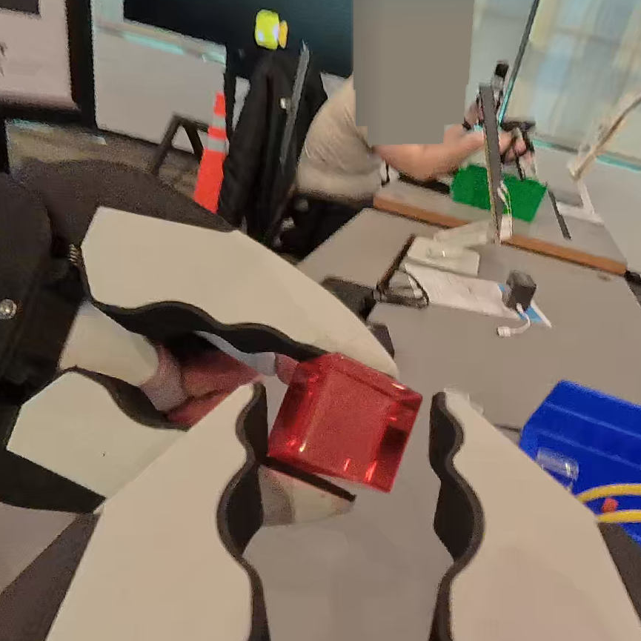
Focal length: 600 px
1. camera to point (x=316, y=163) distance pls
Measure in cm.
221.6 cm
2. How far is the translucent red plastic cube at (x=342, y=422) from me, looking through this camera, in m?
0.129 m
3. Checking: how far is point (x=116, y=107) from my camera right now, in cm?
505.2 cm
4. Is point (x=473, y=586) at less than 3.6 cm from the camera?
no
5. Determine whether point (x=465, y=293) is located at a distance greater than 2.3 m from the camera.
no
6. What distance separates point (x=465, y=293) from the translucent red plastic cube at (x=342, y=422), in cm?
118.3 cm
